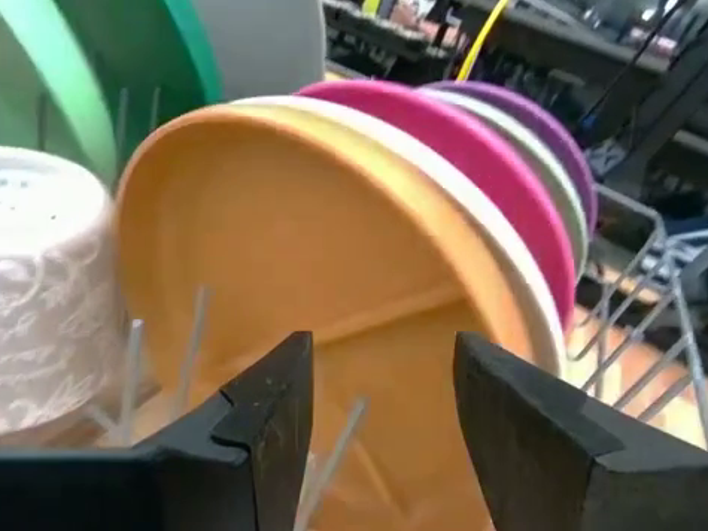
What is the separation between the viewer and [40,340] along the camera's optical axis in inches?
7.23

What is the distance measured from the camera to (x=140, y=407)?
279 mm

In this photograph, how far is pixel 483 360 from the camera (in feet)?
0.289

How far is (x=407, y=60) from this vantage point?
174.4 cm

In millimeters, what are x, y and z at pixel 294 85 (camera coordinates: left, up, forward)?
(49, 147, 392)

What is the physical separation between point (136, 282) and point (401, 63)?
5.741ft

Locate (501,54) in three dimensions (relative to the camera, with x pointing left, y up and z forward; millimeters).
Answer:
(-271, 390, 906)

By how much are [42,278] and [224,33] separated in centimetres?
31.0

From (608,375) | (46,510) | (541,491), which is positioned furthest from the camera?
(608,375)

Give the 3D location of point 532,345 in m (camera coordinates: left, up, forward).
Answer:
(-0.049, -0.022, 0.136)

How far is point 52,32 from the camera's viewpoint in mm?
199

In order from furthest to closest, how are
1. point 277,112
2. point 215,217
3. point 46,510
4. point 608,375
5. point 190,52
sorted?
point 608,375 → point 190,52 → point 215,217 → point 277,112 → point 46,510

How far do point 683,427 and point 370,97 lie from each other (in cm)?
45.0

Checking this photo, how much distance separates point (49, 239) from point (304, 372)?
13.7 cm

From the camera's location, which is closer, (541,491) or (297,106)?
(541,491)

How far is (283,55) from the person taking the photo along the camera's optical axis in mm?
383

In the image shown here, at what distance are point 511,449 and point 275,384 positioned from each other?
1.51 inches

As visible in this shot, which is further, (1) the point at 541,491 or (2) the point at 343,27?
(2) the point at 343,27

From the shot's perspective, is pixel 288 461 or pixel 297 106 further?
pixel 297 106

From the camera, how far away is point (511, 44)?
2.876 ft

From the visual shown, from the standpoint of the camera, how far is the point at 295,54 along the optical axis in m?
0.376

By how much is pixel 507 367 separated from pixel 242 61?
1.302 ft

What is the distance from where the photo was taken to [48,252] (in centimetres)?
17.0
